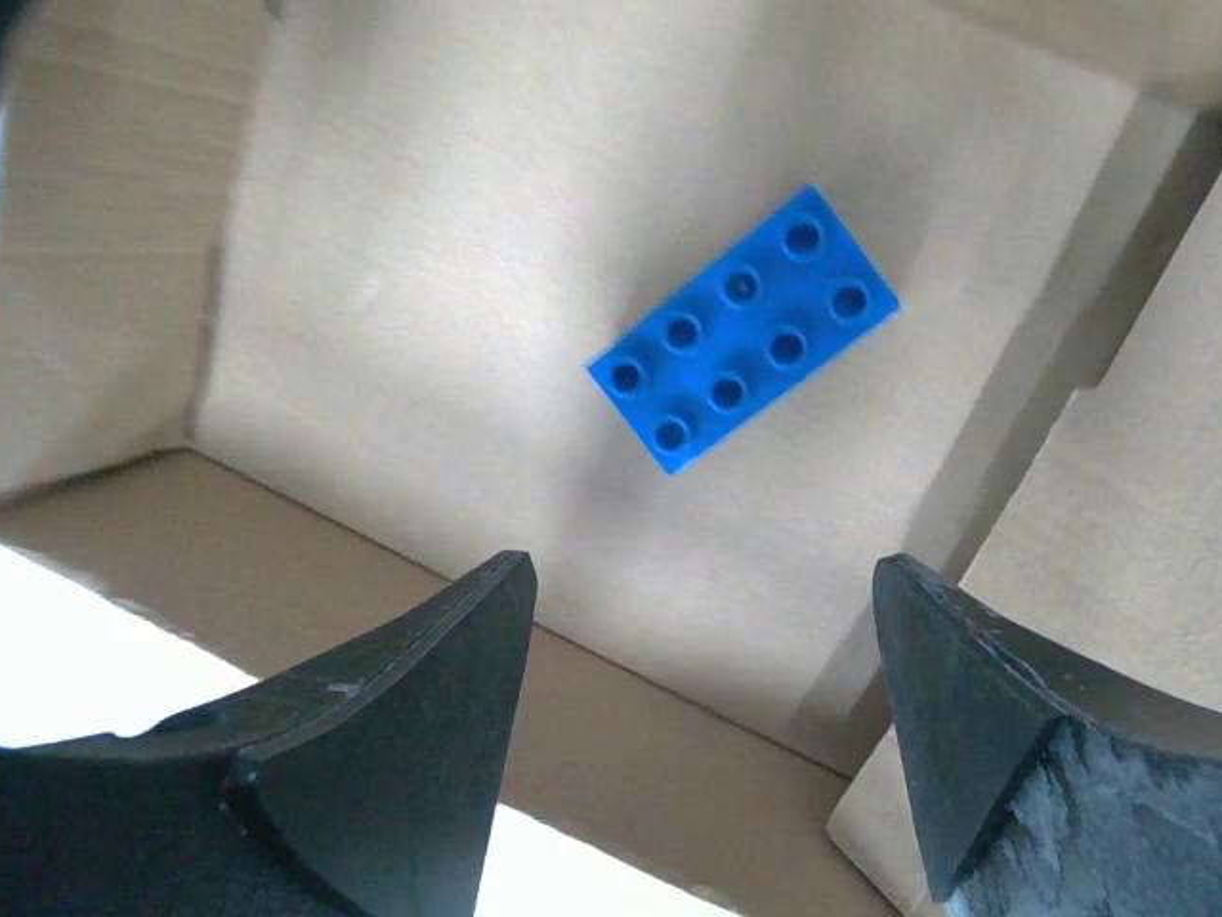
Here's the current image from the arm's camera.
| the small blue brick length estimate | 2.4 inches |
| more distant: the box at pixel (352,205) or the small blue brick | The box |
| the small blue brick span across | 1.2 inches |
